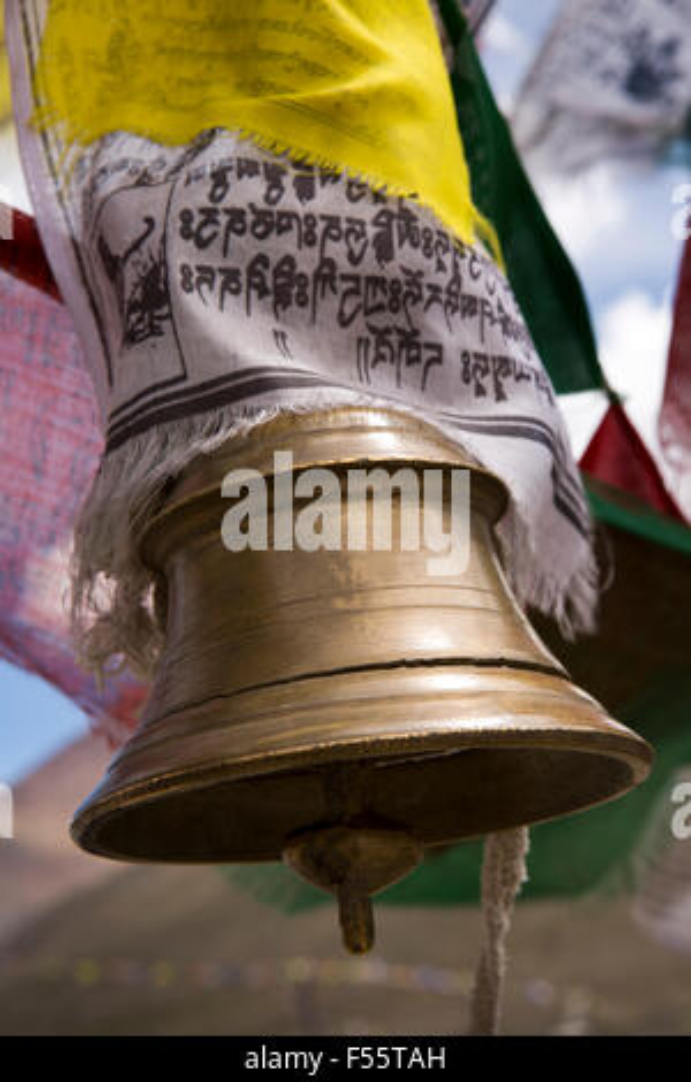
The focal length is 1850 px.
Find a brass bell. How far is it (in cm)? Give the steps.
Location: (344, 689)
Edge pixels: (164, 657), (648, 749)
Apparent size = sqrt((648 - 164)**2 + (749 - 657)**2) = 493 px
True size ~ 14.4 cm
Distance = focal length * true size / apparent size = 1850 * 14.4 / 493 = 54.0 cm
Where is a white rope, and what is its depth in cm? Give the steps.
Location: (496, 924)
Edge pixels: (482, 1034), (510, 832)
Apparent size = sqrt((510 - 482)**2 + (1034 - 832)**2) = 204 px
True size ~ 7.1 cm
Distance = focal length * true size / apparent size = 1850 * 7.1 / 204 = 64.4 cm
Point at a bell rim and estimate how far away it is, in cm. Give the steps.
Location: (381, 753)
Edge pixels: (86, 799), (643, 740)
Apparent size = sqrt((643 - 86)**2 + (799 - 740)**2) = 560 px
True size ~ 15.2 cm
Distance = focal length * true size / apparent size = 1850 * 15.2 / 560 = 50.2 cm
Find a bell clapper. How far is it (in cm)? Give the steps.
Location: (353, 871)
Edge pixels: (314, 829), (376, 892)
Apparent size = sqrt((376 - 314)**2 + (892 - 829)**2) = 88 px
True size ~ 2.6 cm
Distance = focal length * true size / apparent size = 1850 * 2.6 / 88 = 54.7 cm
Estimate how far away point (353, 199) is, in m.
0.605
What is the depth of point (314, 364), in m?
0.591
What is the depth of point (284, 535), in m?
0.545
